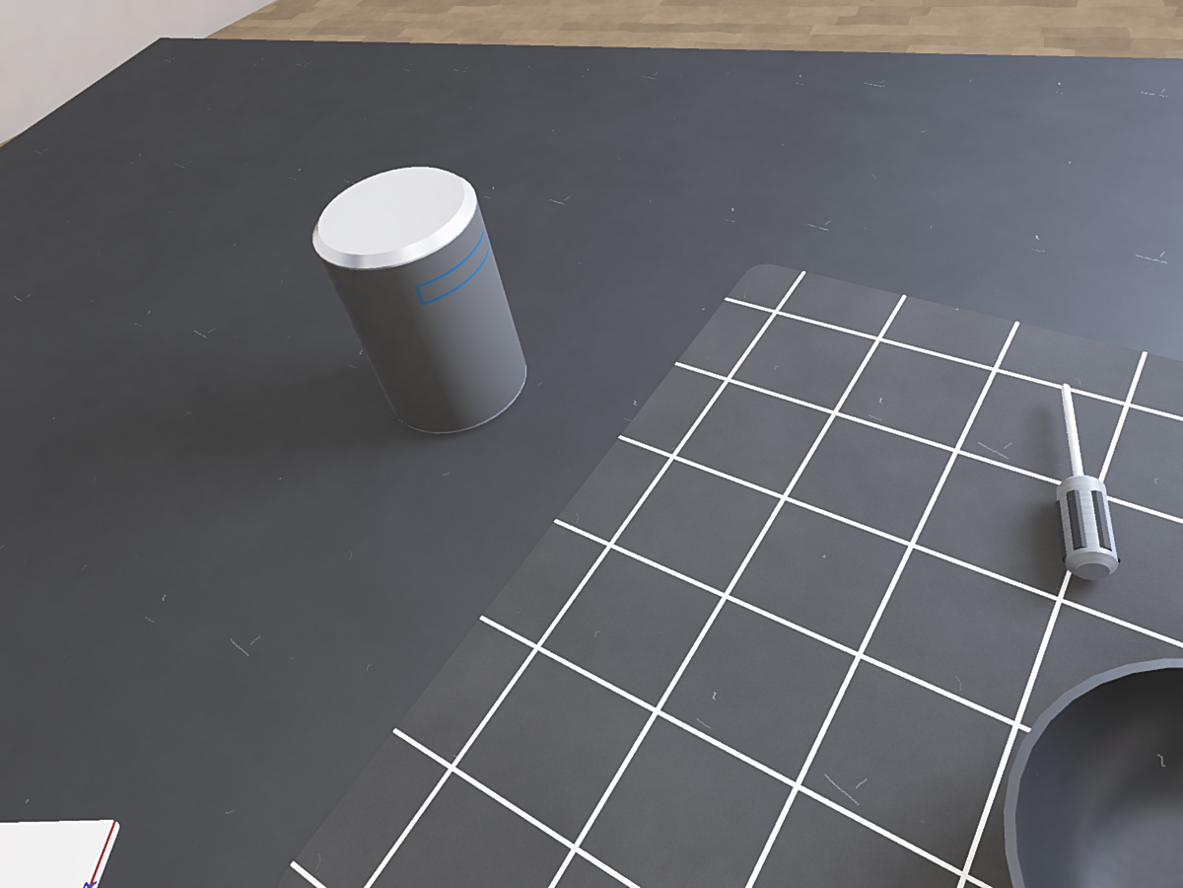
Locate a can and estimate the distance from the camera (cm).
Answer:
(424, 296), 36.7 cm

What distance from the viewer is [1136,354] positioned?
0.394 m

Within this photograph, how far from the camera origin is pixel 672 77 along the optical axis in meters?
0.648

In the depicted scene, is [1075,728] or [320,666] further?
[320,666]

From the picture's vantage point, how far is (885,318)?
0.437 meters

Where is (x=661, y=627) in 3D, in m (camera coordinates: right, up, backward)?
(0.028, -0.073, -0.341)

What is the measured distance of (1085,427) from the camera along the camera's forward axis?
0.372 metres

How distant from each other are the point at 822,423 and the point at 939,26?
1981mm

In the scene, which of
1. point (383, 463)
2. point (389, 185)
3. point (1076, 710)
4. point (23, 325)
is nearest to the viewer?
point (1076, 710)

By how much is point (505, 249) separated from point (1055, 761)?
1.308 ft

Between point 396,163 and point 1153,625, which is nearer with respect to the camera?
point 1153,625

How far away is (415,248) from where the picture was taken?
0.353 metres

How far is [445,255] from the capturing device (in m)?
0.360

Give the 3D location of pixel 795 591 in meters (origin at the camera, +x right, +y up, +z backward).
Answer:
(0.081, -0.059, -0.342)

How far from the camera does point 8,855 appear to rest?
0.321m

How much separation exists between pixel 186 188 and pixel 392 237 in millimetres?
389

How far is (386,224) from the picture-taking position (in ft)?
1.202

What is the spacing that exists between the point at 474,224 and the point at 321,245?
66mm
